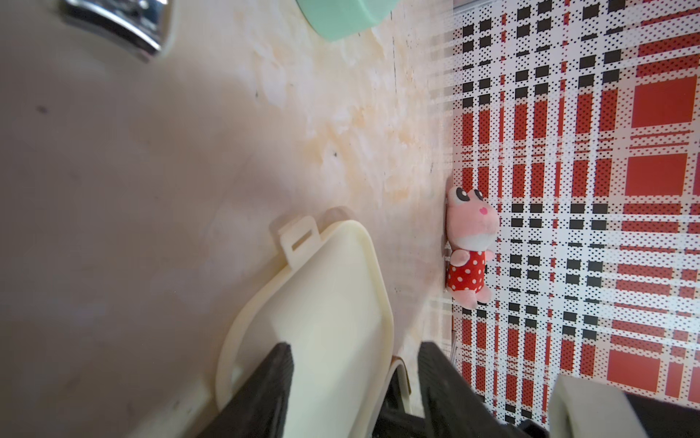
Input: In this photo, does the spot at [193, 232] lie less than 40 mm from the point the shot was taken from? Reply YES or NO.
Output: NO.
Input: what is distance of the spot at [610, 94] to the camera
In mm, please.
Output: Somewhere near 444 mm.
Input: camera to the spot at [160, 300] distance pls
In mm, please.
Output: That's 66 mm.
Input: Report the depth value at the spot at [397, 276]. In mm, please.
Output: Close to 233 mm.
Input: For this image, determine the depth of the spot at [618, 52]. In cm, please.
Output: Roughly 43 cm.
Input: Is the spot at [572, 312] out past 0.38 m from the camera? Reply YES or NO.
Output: YES.
